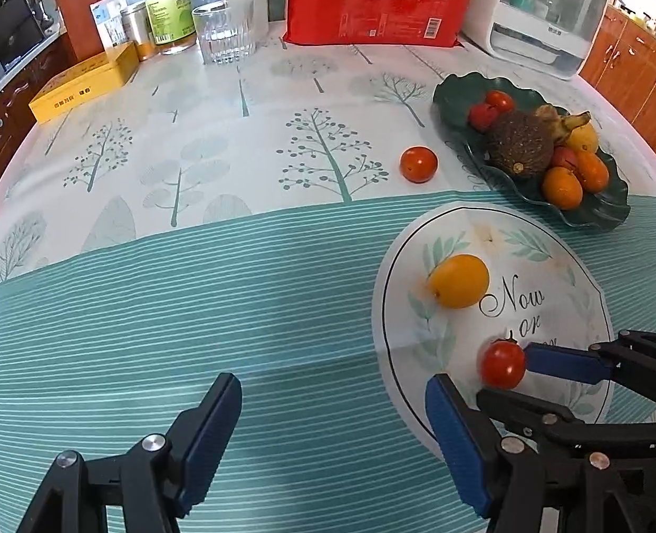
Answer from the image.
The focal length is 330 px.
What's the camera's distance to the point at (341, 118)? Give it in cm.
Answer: 28.5
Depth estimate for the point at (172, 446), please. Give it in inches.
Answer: 2.8
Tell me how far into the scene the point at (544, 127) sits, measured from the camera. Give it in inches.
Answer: 8.4
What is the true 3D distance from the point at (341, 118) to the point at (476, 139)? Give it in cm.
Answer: 12.5
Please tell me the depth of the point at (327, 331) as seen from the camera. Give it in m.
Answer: 0.179
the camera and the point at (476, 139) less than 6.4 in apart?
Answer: nope
